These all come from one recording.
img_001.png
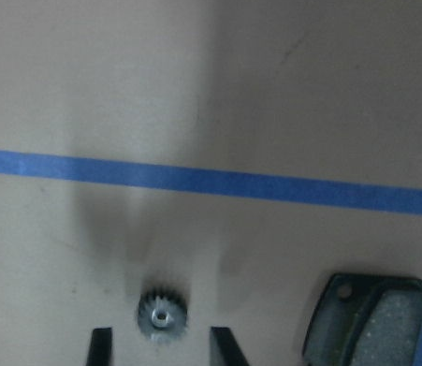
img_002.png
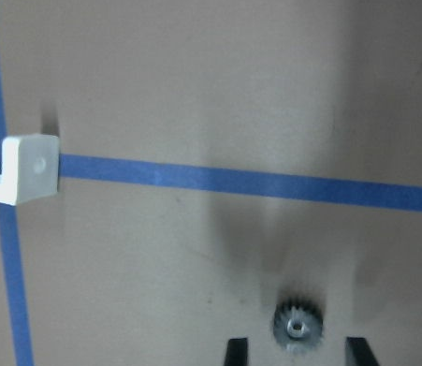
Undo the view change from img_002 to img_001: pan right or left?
Left.
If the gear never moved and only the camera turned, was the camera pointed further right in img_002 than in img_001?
No.
